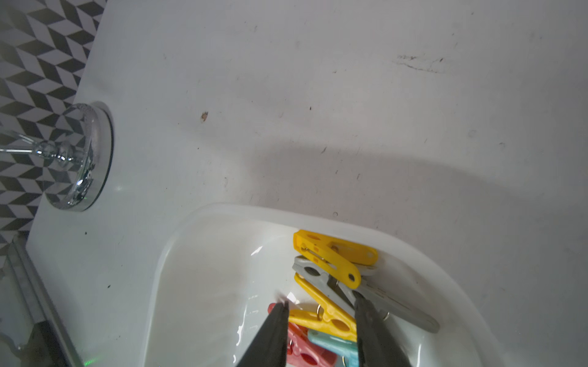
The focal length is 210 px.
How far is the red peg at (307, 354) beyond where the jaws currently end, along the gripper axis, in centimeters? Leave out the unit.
1.5
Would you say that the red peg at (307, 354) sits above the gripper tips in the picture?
no
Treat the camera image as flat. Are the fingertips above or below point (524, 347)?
above
